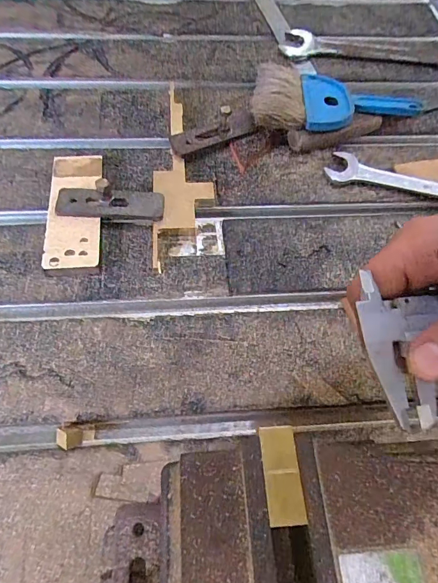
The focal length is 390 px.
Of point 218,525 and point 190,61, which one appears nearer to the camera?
point 218,525

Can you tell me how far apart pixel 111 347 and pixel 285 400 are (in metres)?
0.144

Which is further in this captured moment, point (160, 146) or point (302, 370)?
point (160, 146)

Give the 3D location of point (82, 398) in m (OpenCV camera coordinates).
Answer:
(-0.103, 0.081, 0.294)

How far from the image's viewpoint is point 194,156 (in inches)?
16.09

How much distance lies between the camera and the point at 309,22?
21.68 inches

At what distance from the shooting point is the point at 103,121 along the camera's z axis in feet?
1.424

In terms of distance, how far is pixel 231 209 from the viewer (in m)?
0.396

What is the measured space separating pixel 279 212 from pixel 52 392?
0.268 metres

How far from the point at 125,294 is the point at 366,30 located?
0.526 metres

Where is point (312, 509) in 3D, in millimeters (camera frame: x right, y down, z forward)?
(41, 97, 176)

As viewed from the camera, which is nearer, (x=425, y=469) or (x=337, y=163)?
(x=425, y=469)

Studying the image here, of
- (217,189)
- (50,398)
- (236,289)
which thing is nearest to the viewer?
(50,398)

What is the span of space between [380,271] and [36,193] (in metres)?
0.331

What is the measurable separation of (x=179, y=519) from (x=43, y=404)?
0.163 metres

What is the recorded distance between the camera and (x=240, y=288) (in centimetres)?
34.7

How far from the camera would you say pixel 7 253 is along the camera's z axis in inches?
13.72

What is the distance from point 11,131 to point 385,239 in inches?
16.21

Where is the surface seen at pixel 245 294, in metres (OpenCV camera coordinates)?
(0.023, 0.003, 0.347)

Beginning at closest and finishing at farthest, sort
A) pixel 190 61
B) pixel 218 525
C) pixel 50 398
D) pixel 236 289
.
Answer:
1. pixel 218 525
2. pixel 50 398
3. pixel 236 289
4. pixel 190 61

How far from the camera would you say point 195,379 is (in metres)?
0.306

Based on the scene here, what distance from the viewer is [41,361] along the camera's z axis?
307 millimetres

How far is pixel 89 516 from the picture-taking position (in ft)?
0.857
